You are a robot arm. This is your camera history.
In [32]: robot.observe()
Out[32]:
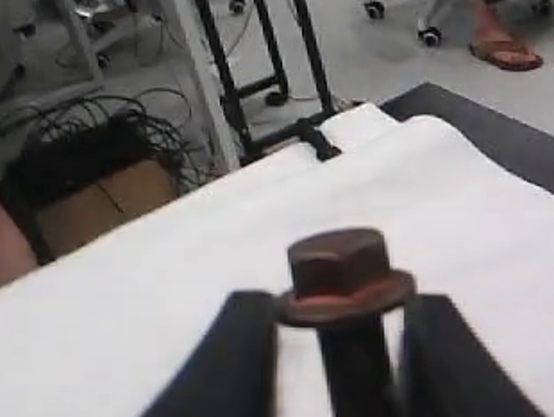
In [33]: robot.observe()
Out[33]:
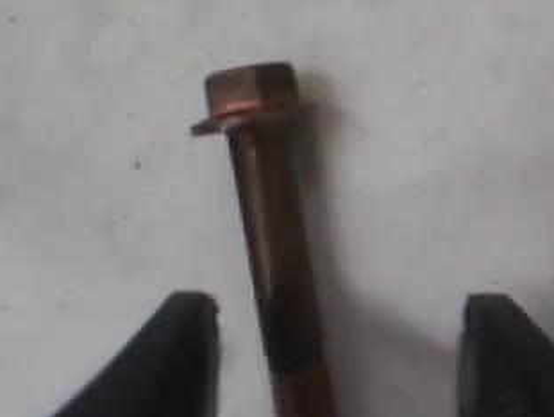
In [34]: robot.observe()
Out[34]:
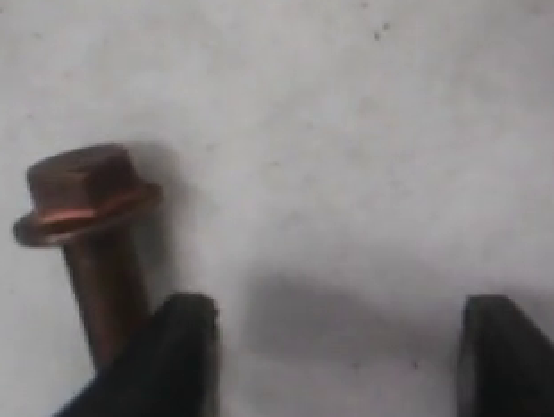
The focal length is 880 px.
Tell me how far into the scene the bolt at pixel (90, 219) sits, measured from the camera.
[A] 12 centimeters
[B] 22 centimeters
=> [A]
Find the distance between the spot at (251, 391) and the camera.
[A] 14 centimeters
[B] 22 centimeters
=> [A]
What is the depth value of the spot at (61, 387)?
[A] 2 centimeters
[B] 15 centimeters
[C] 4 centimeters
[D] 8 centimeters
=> [B]
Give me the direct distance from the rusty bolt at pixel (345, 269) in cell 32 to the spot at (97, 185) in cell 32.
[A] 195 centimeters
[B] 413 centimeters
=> [A]
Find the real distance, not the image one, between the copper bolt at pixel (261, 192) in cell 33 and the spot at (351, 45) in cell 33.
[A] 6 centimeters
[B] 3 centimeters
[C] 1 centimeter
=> [B]
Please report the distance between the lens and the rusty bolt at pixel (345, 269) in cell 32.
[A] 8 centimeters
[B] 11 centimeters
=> [B]
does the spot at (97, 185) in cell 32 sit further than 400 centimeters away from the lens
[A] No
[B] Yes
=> [A]
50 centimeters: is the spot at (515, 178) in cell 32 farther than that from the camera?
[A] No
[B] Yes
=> [B]
